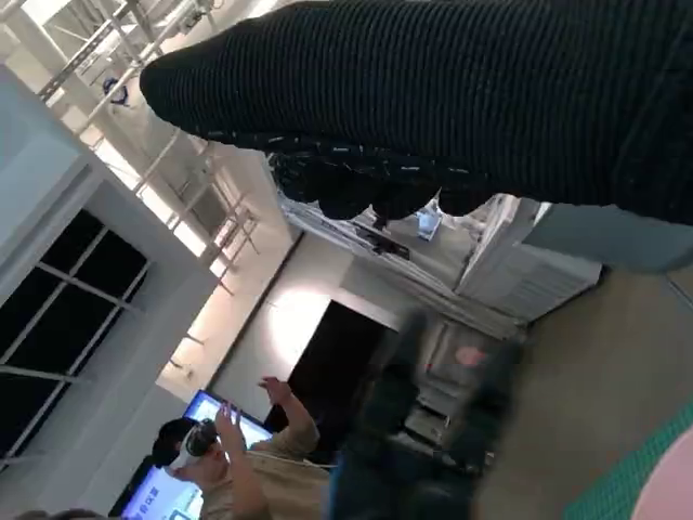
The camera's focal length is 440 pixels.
[request] Camera-to-surface at [149, 433] range?
a. 2.41 m
b. 1.61 m
c. 3.60 m
[reply] c
